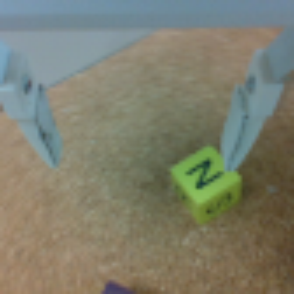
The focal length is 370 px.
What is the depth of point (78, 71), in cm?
37.3
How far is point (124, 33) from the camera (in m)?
0.39
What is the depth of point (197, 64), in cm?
35.5
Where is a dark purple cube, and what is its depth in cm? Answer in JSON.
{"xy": [110, 285], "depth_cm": 21.3}
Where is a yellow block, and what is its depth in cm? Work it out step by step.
Location: (201, 180)
Edges: (190, 159), (224, 208)
Size in pixels = √((224 - 190)² + (208 - 159)²) = 60 px
Physical size ≈ 4.0 cm
Depth = focal length · physical size / size in pixels = 370 · 4.0 / 60 = 24.7 cm
